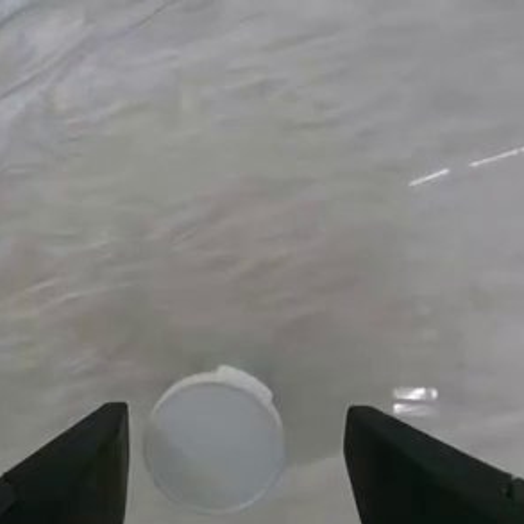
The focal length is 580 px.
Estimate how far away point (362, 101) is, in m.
0.155
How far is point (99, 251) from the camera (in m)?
0.168
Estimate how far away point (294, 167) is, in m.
0.159
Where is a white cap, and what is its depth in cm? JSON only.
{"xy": [215, 440], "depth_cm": 10.6}
